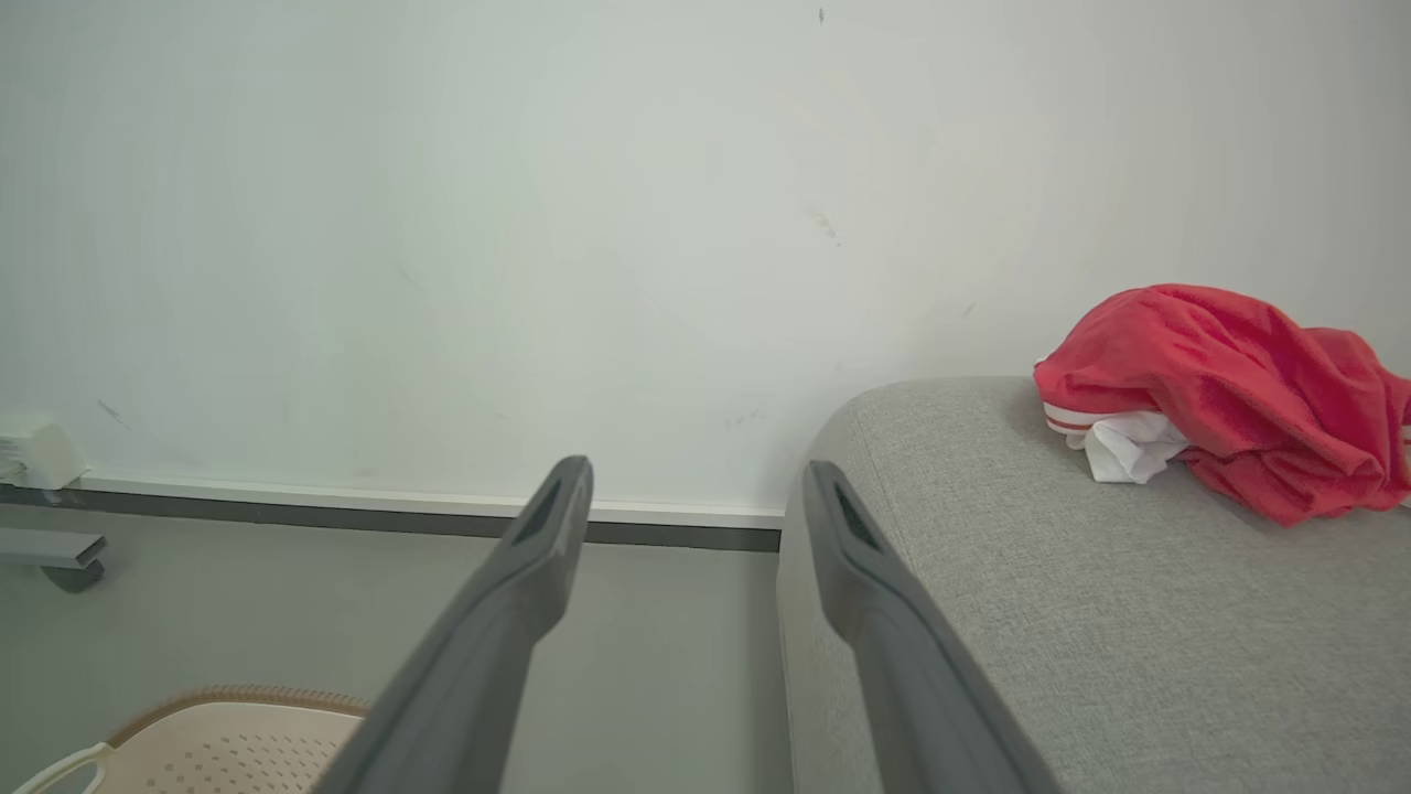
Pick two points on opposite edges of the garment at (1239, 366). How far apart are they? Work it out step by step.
True span ≈ 9.9 cm
Opposite edges: (1210, 487), (1256, 299)
Apparent span = sqrt((1256 - 1210)^2 + (487 - 299)^2) = 194 px
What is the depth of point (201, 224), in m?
0.540
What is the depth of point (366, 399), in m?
0.645
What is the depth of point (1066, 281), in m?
0.520
